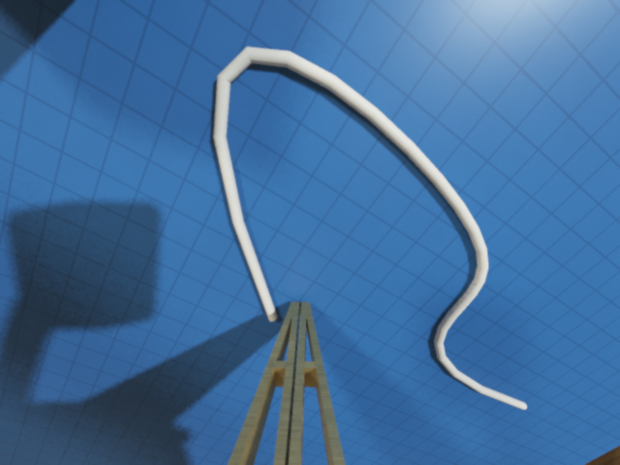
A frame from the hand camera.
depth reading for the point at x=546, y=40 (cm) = 6.7
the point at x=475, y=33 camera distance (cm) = 6.6
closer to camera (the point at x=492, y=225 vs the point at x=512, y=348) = point at x=492, y=225
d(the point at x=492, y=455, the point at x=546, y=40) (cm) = 21.0
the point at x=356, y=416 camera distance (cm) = 13.1
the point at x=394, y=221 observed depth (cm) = 8.7
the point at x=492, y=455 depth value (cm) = 15.1
